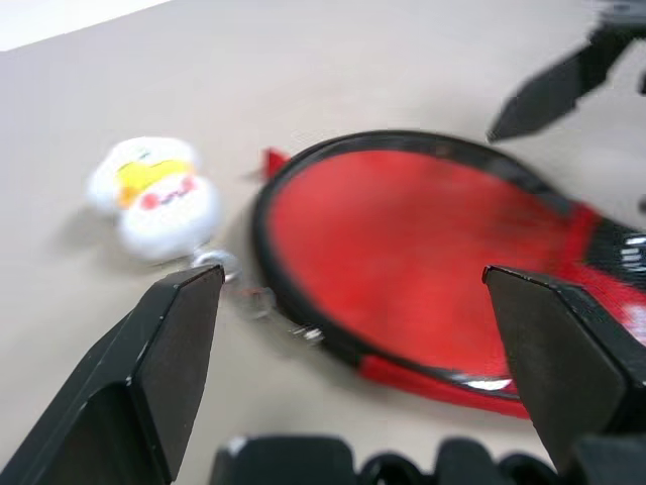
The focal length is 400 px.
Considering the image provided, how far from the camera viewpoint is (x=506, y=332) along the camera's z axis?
0.093 m

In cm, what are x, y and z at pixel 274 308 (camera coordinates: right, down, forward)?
(-2.2, 2.9, 17.8)

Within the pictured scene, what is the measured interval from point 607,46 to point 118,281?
0.257 metres

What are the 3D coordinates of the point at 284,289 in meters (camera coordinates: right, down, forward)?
(-0.017, 0.020, 0.173)

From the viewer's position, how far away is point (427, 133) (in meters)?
0.259

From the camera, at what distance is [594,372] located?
0.210 ft

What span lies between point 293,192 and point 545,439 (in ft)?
0.544

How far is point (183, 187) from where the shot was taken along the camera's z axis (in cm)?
19.6

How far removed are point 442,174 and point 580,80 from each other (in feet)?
0.274

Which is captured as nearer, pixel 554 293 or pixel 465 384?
pixel 554 293

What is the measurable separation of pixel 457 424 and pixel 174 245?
0.484 feet

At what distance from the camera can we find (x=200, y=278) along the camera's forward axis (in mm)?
86

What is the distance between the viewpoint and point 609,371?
0.061m

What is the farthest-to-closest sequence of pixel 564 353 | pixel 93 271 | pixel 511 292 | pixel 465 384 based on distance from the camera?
pixel 93 271
pixel 465 384
pixel 511 292
pixel 564 353

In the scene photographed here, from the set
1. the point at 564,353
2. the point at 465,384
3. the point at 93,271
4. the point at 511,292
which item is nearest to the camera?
the point at 564,353

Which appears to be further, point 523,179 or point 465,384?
point 523,179

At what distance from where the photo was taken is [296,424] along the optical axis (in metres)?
0.146

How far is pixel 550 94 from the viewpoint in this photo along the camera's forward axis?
0.205m

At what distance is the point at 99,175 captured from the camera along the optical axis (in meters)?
0.205

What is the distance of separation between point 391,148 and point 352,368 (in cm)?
14.9

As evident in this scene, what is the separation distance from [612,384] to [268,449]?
0.173ft

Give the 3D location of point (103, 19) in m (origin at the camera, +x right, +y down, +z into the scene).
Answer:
(-0.226, -0.231, 0.401)

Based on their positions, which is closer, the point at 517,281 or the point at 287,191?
the point at 517,281
